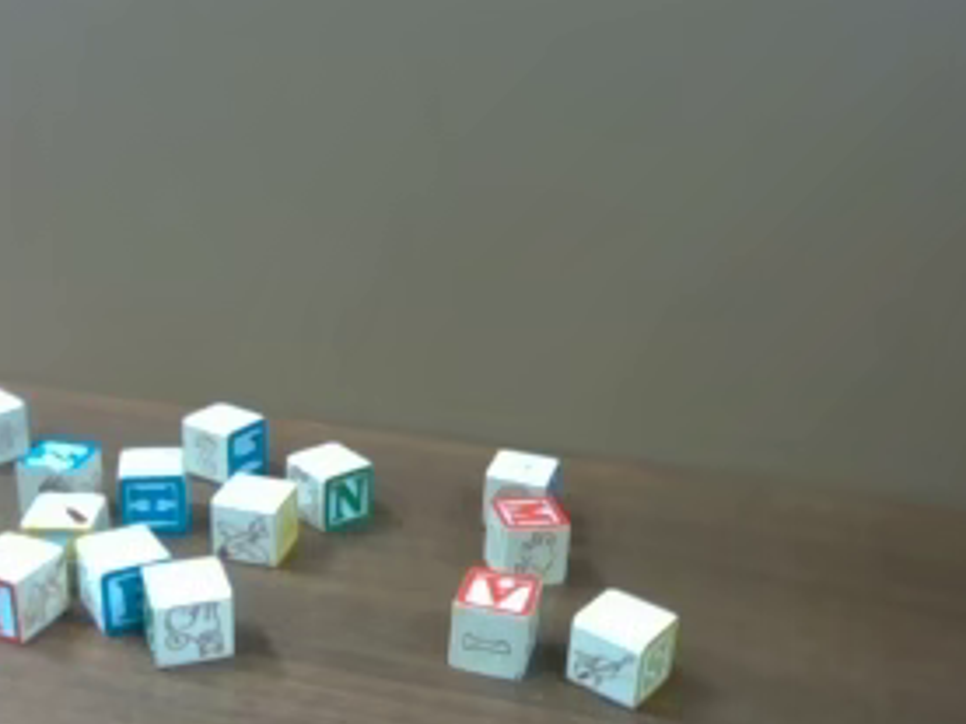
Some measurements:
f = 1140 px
Suppose the picture is mirrored left-to-right. Is the blue-marked cube at (152, 466) then to the right or left of the cream cube at (624, 631)?
right
With the camera turning rightward, would whatever is at the centre of the current view leave the shot earlier or later than the blue-marked cube at (152, 466)?
later
